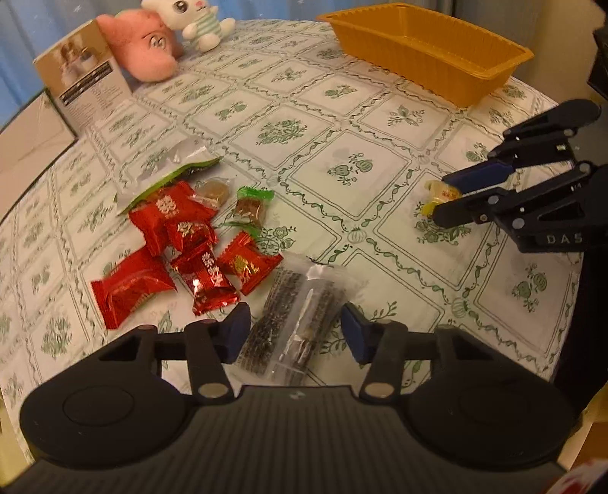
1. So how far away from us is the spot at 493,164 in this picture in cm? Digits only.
15.2
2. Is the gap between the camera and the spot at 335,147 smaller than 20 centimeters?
No.
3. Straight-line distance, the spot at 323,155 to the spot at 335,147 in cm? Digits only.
1.6
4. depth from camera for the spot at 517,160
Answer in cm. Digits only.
14.3
